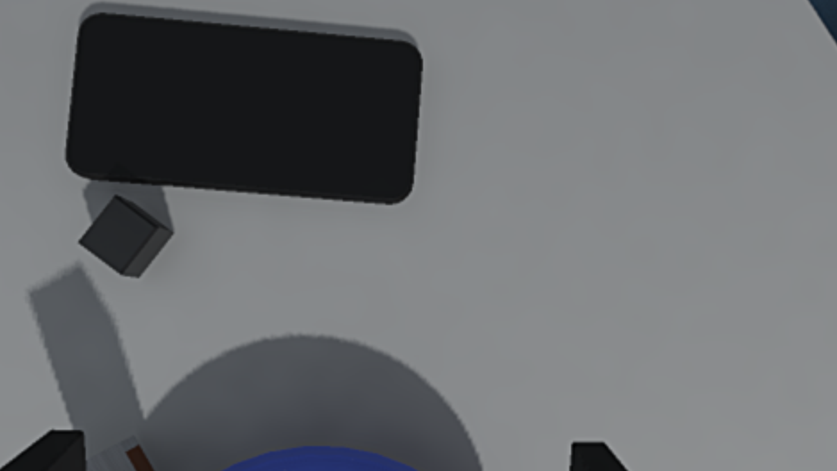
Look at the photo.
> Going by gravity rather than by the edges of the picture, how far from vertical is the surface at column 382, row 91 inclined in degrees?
90
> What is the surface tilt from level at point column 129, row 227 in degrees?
0
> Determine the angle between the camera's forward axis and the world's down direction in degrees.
7
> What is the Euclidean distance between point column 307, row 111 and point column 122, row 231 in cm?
8.9
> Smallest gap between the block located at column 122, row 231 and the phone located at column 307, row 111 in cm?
0.8
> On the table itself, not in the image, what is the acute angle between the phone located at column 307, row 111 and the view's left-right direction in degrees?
4
